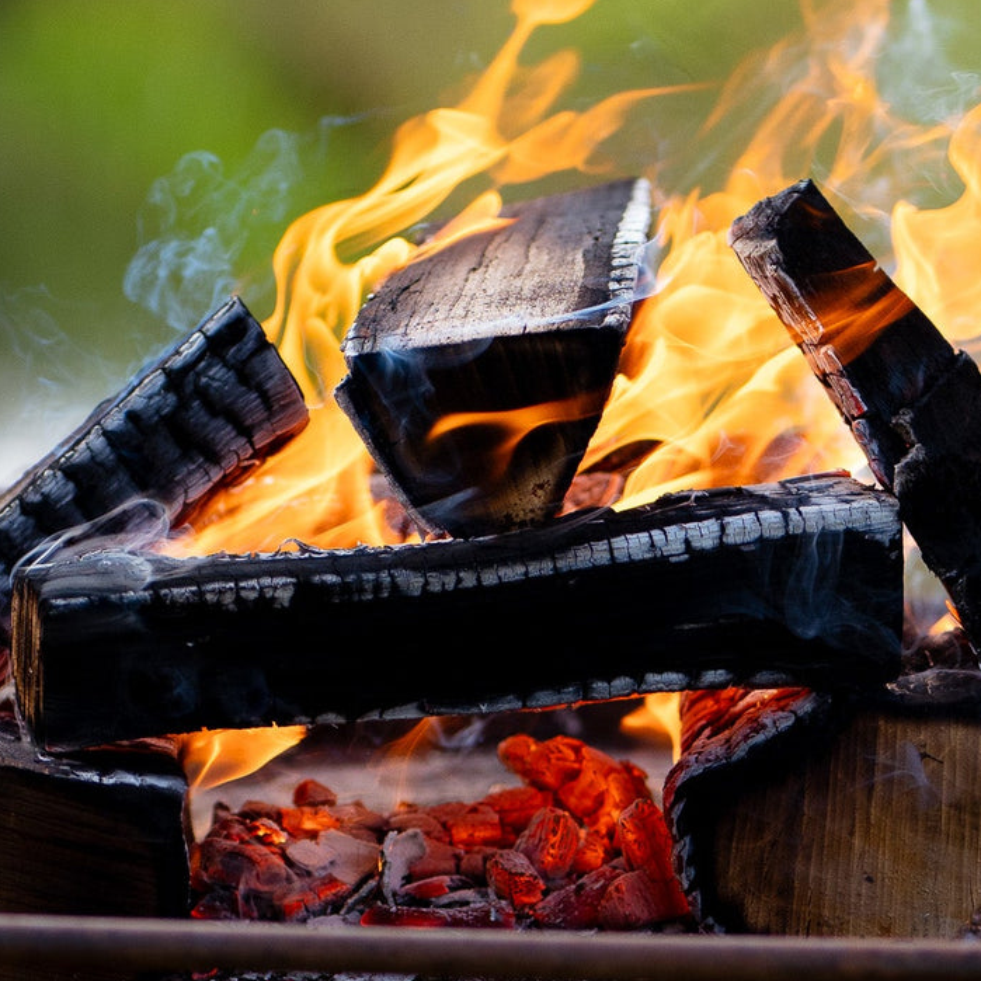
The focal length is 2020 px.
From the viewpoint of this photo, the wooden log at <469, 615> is seven hundred two millimetres away.
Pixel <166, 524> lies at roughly seven hundred eighty-one millimetres from the camera.
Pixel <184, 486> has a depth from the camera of seven hundred ninety millimetres.
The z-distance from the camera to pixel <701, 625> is seven hundred three millimetres.
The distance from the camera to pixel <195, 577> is seven hundred three millimetres.
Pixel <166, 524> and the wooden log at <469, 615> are one hundred forty-five millimetres apart.
